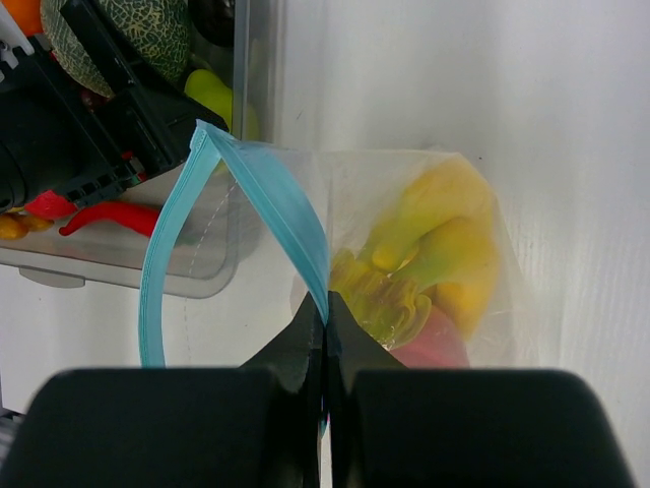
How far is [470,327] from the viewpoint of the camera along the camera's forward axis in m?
0.326

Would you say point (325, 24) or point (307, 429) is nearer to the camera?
point (307, 429)

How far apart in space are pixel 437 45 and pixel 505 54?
2.07 inches

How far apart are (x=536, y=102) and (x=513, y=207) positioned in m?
0.081

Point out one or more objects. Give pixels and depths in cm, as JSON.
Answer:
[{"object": "zipper", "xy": [269, 203], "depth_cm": 12.6}]

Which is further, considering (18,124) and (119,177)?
(119,177)

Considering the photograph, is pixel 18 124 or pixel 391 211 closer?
pixel 18 124

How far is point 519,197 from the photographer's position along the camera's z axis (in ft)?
1.014

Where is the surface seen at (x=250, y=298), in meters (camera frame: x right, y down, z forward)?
(-0.080, 0.051, 0.406)

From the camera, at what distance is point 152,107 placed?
232 millimetres

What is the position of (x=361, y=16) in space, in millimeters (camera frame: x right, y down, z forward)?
(27, -197, 336)

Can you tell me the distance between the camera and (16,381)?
0.558 m

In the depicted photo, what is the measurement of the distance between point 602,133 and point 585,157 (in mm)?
19

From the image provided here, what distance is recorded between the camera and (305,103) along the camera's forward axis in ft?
1.190

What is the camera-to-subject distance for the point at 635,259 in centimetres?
28.7

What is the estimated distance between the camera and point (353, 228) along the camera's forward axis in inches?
13.11

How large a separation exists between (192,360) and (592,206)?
409 mm

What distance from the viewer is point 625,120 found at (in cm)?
28.0
